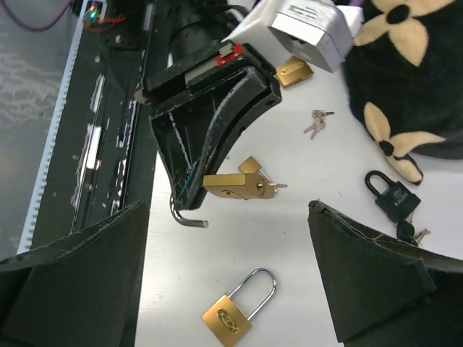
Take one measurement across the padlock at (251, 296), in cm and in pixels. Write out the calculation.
Actual size ≈ 11.3 cm
Opposite edges: (214, 334), (273, 275)
Apparent size = sqrt((273 - 214)^2 + (334 - 275)^2) = 83 px
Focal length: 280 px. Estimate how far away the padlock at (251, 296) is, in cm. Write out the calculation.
Distance from the camera = focal length * actual size / apparent size = 280 * 11.3 / 83 = 38.1 cm
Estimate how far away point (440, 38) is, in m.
0.398
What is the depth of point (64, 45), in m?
0.492
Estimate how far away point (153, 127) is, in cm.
23.0
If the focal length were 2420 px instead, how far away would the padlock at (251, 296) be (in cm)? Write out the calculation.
Distance from the camera = focal length * actual size / apparent size = 2420 * 11.3 / 83 = 329.5 cm
